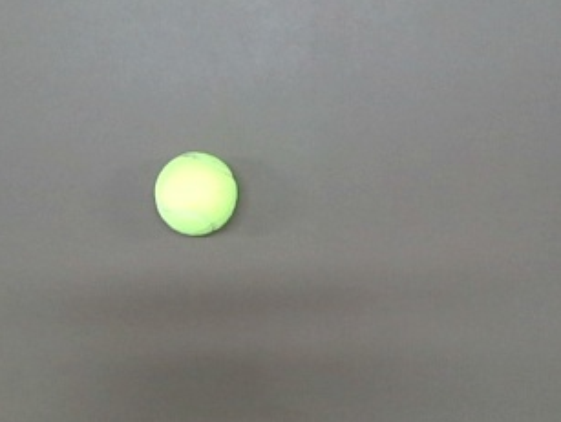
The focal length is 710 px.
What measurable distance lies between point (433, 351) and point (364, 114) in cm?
21.4

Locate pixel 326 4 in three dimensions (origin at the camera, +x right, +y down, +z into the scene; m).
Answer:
(0.038, -0.173, 0.584)

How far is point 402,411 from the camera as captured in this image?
629 mm

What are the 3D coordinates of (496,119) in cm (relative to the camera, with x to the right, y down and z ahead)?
(18.2, -7.8, 60.0)

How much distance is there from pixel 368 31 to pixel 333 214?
0.157 m

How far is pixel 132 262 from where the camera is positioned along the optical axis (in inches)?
23.94

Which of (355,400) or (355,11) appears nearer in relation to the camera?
(355,11)

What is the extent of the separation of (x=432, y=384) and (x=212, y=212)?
24.7 centimetres

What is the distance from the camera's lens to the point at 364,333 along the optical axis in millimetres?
620

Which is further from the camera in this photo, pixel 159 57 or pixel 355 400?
pixel 355 400

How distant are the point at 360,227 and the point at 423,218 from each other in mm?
54

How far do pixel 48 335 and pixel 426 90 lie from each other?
0.386 m

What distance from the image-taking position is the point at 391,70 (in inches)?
23.33

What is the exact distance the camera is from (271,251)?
61.0 centimetres

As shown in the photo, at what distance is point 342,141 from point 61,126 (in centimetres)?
23.9

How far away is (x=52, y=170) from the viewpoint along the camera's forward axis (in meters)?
0.597

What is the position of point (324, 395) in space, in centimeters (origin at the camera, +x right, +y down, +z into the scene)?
(3.8, 16.0, 62.6)

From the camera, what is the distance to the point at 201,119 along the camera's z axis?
595 mm

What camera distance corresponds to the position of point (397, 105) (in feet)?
1.957

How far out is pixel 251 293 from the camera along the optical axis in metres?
0.614
